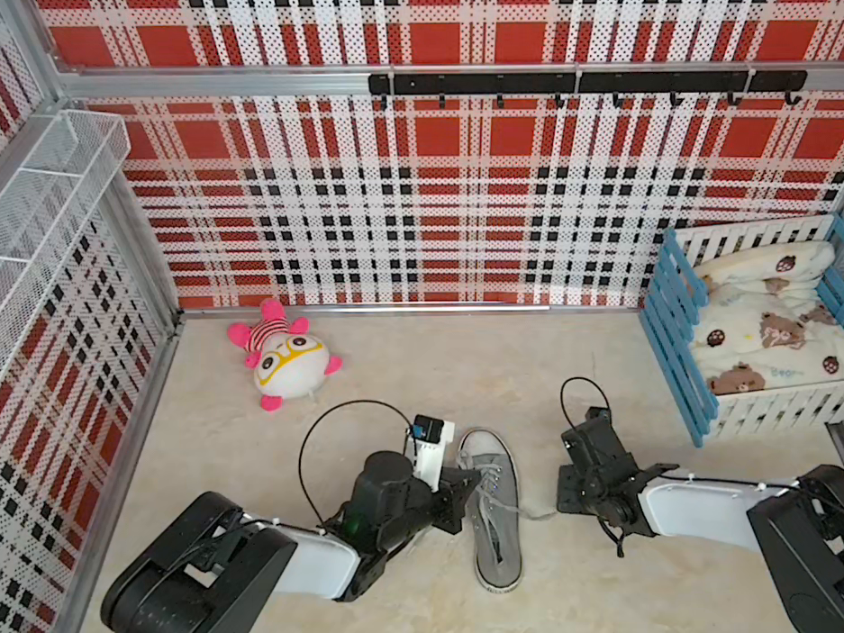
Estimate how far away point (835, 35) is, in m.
0.889
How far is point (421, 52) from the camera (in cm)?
90.5
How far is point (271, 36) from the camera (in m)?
0.888
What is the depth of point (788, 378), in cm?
102.3
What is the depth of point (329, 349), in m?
1.124
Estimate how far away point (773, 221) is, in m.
1.112
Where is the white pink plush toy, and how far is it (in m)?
(288, 359), 1.065 m
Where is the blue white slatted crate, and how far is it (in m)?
(756, 327), 1.058 m
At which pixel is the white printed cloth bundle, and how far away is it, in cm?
(758, 322), 106.4 cm
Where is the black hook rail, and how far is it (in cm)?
(734, 84), 90.2 cm
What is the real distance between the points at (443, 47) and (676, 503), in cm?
66.6
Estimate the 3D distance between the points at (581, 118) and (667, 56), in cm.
14.1
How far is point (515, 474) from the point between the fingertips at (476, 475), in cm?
9.0
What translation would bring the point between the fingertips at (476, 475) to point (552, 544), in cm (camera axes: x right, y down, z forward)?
11.0, 10.3, 2.7
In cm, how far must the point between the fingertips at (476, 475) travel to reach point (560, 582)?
18.5
